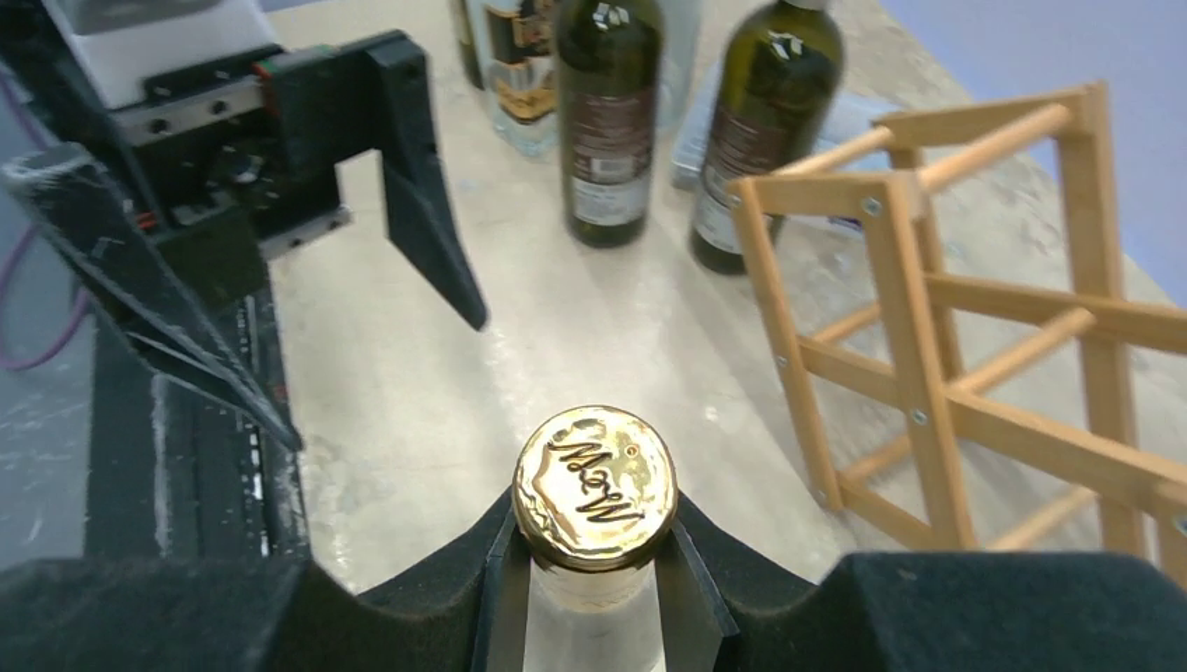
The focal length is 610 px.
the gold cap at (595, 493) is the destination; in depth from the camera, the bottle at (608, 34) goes closer
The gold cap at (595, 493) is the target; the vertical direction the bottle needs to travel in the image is down.
